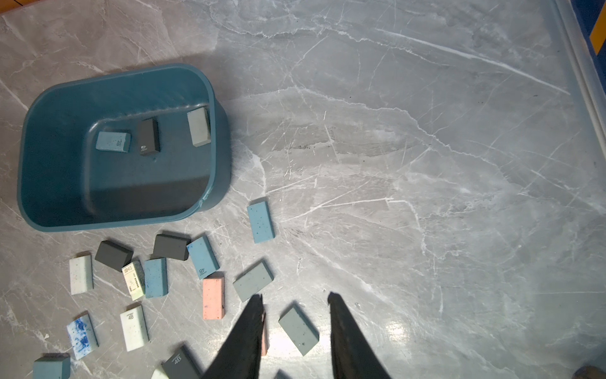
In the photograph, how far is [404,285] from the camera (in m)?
0.244

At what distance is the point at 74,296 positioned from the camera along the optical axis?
29.4 cm

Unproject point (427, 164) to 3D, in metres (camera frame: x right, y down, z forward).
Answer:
(0.158, -0.024, 0.256)

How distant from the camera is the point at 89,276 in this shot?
11.45 inches

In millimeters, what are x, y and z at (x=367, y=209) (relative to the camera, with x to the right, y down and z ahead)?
(86, 28, 259)

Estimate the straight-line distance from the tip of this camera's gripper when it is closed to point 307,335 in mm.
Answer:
185

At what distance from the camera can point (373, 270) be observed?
0.821 ft

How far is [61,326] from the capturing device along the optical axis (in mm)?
292

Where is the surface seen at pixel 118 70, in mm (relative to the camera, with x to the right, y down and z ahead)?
(-275, -164, 328)

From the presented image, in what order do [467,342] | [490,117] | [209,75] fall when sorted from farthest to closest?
1. [209,75]
2. [490,117]
3. [467,342]

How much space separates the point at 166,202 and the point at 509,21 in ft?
1.603

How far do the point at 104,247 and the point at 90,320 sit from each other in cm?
9.4

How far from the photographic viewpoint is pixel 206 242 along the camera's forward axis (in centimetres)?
27.2

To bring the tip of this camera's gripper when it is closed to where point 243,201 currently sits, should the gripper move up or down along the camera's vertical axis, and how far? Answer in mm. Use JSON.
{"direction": "up", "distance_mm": 30}

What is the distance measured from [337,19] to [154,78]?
24.7 cm

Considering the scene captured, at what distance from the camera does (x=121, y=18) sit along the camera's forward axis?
0.339 m

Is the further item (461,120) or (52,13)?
(52,13)

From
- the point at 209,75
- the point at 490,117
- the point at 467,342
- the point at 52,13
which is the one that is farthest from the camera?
the point at 52,13

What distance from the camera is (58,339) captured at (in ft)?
0.952

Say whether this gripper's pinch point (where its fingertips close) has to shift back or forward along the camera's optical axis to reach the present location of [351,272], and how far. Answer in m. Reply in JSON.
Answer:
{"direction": "forward", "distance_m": 0.158}

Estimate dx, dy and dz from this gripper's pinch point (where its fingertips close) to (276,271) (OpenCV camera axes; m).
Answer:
(-0.025, 0.049, 0.169)

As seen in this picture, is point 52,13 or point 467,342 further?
point 52,13

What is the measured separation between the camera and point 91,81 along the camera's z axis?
0.250 metres

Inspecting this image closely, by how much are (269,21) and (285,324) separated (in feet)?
1.229

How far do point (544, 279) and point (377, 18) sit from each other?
13.63 inches

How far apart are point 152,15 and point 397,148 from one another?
16.27 inches
